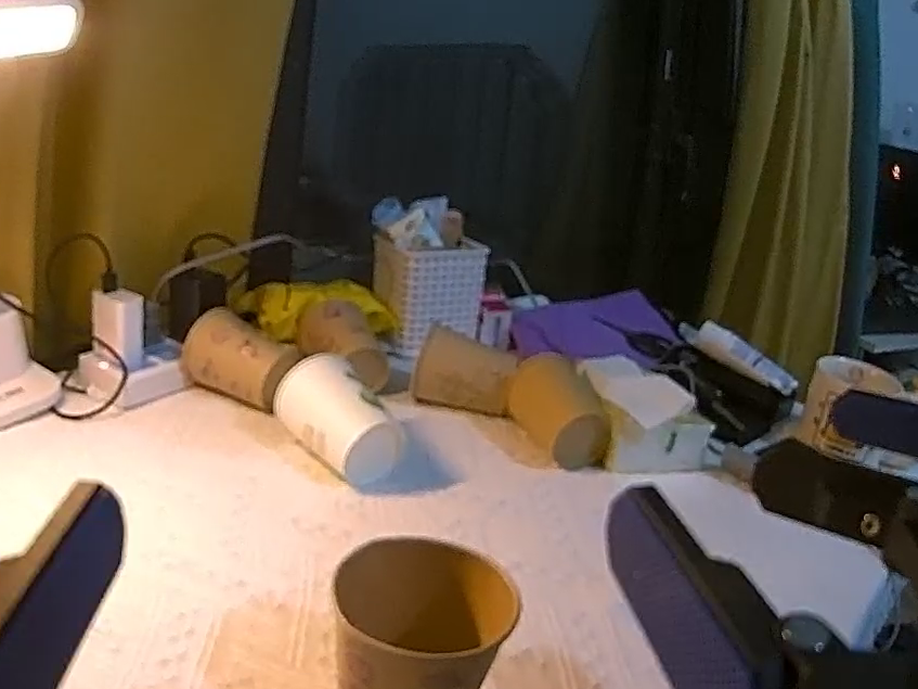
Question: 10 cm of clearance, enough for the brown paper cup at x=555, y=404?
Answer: yes

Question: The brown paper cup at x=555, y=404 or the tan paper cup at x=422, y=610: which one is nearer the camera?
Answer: the tan paper cup

